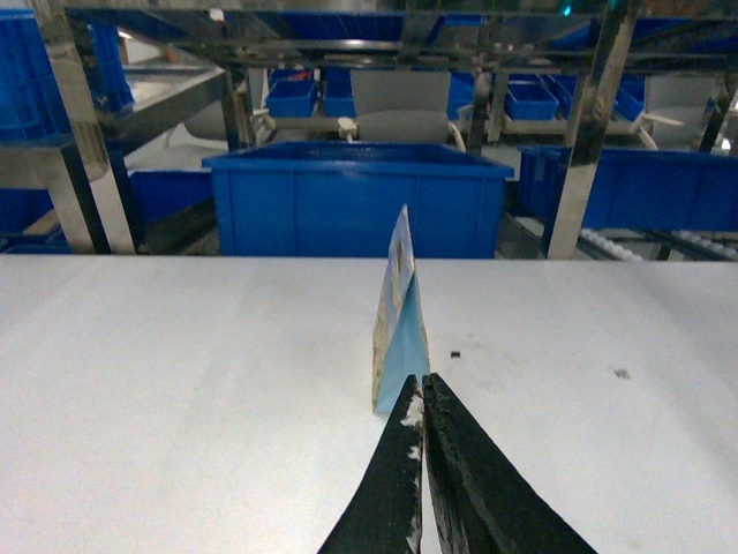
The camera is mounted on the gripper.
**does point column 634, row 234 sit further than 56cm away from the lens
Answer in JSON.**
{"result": true}

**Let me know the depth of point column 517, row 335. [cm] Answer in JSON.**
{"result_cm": 53.0}

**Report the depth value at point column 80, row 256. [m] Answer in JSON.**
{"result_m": 0.665}

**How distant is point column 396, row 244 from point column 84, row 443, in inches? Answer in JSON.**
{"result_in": 12.5}

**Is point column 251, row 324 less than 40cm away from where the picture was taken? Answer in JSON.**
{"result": false}

